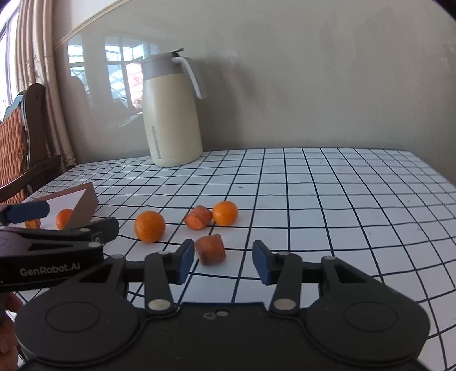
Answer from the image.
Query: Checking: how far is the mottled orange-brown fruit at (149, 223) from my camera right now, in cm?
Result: about 24.0 cm
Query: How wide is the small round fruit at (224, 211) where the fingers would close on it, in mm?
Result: about 31 mm
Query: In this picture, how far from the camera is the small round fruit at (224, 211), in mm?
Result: about 258 mm
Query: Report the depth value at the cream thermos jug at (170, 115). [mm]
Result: about 445 mm
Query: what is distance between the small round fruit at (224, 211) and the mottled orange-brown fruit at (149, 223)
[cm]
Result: about 9.1 cm
